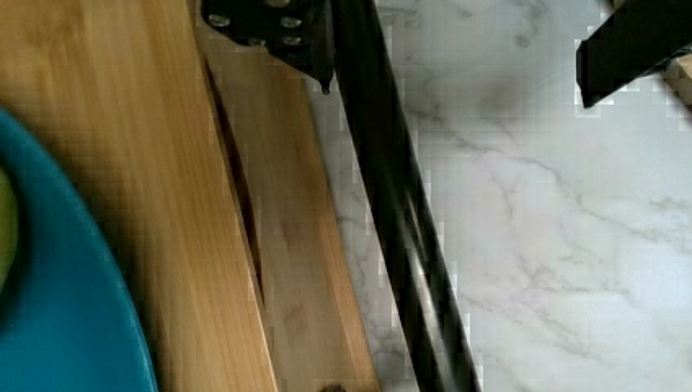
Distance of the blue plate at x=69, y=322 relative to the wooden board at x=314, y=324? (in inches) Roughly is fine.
4 inches
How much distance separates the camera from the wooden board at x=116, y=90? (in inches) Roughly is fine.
6 inches
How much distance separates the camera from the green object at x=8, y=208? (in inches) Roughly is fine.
6 inches
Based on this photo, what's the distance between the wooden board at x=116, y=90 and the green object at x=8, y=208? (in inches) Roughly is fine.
2 inches
